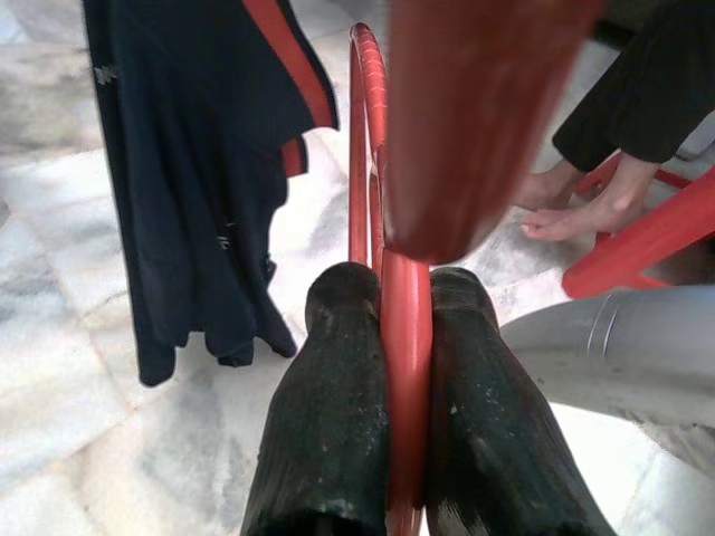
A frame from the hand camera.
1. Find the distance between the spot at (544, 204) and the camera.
The depth is 982 millimeters.
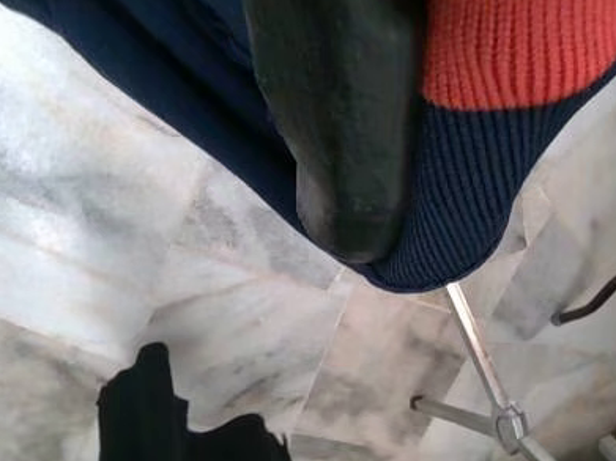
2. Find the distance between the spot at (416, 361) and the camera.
The depth is 1091 millimeters.
